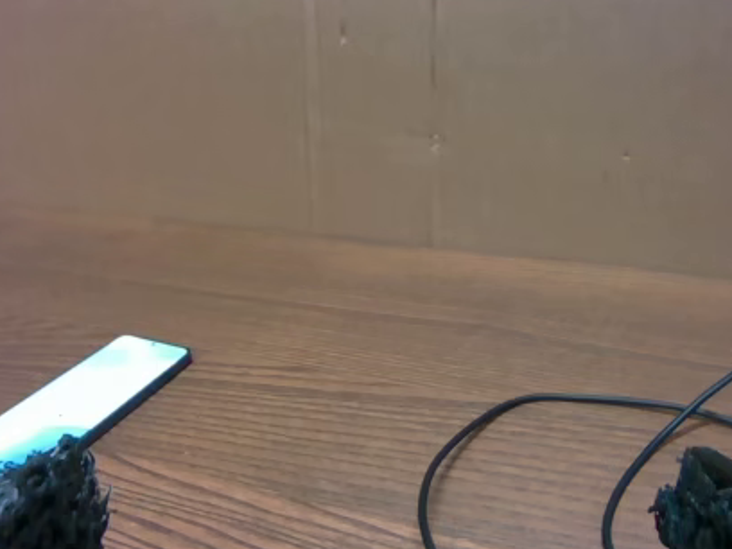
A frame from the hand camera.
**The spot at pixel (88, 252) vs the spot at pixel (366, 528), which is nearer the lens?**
the spot at pixel (366, 528)

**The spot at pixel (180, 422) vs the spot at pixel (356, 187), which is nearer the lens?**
the spot at pixel (180, 422)

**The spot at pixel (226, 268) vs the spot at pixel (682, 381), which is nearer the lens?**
the spot at pixel (682, 381)

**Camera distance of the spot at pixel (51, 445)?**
0.377 m

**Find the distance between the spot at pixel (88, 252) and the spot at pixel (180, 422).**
0.363 m

